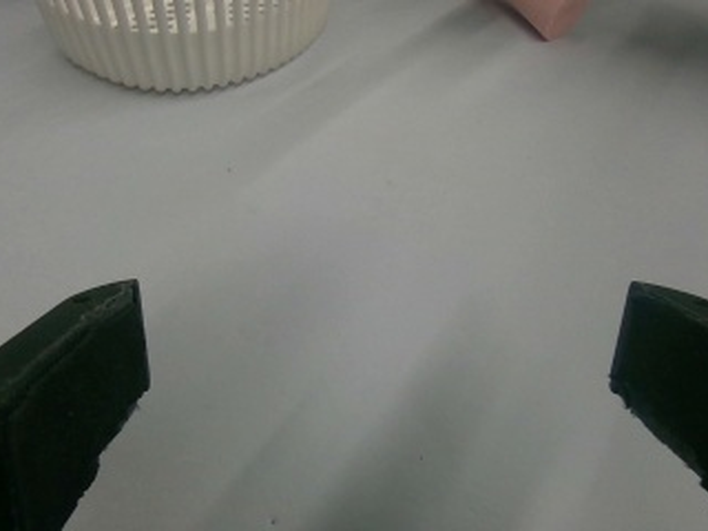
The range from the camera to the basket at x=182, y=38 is 20 centimetres.
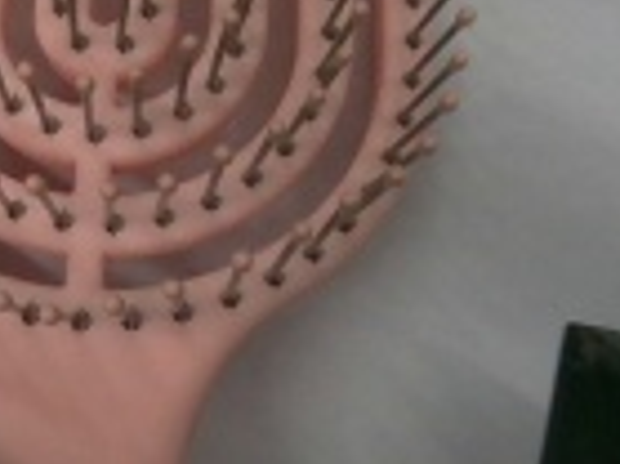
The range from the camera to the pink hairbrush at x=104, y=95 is 10 centimetres.
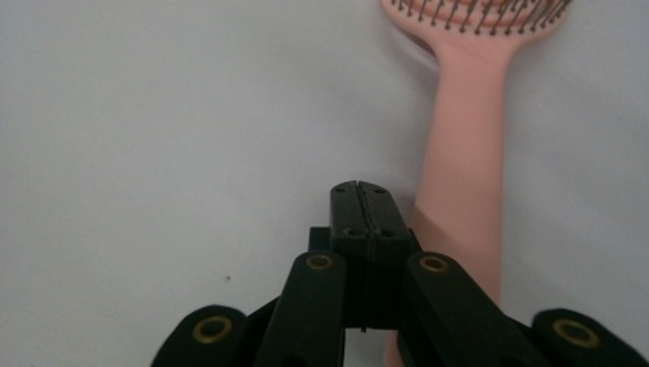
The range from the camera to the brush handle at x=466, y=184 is 9 centimetres.
